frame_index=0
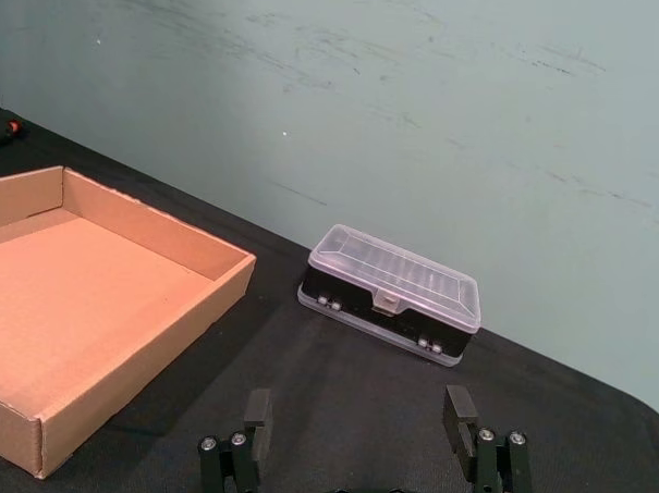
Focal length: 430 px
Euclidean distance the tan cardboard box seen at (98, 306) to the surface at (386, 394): 22 cm
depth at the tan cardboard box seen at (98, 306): 30 cm
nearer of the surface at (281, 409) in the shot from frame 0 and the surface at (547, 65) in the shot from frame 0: the surface at (281, 409) in the shot from frame 0
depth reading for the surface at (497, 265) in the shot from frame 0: 69 cm
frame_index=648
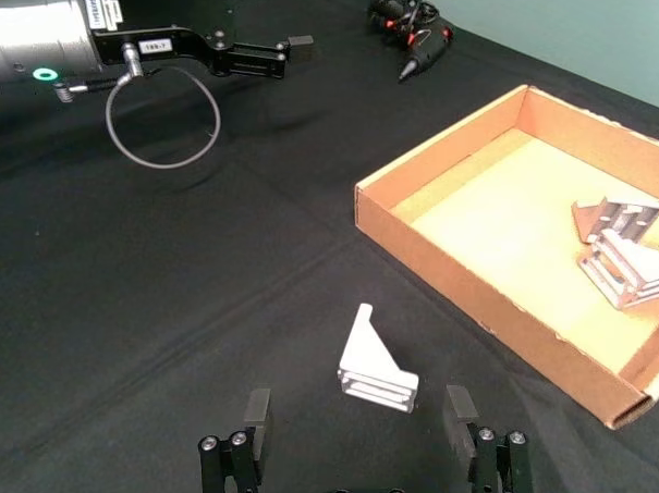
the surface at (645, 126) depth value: 40 cm
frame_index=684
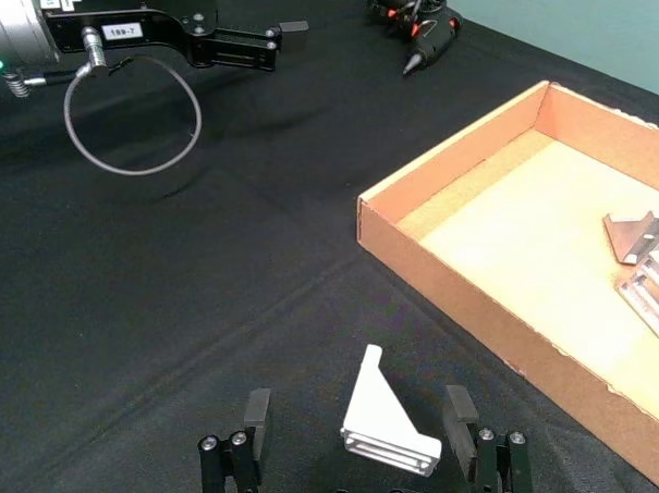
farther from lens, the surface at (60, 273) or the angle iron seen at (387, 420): the surface at (60, 273)
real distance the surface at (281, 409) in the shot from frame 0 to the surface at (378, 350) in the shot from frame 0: 11 cm
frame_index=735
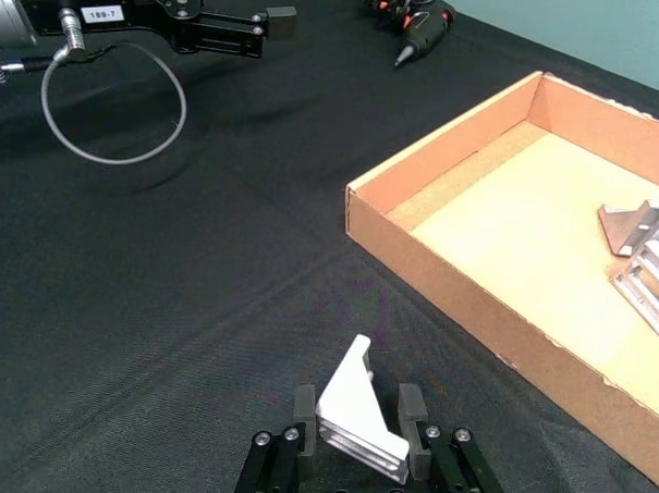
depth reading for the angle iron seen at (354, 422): 15 cm
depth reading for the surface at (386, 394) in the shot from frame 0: 32 cm
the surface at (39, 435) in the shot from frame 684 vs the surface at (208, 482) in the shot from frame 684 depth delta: 8 cm
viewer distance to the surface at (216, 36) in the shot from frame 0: 71 cm
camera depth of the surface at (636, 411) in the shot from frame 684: 17 cm
